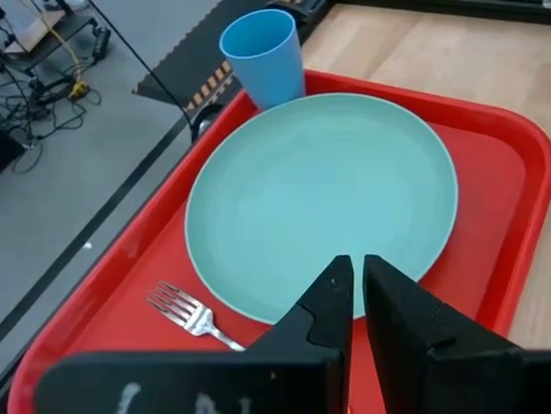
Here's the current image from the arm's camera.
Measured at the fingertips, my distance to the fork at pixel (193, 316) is 0.26 meters.
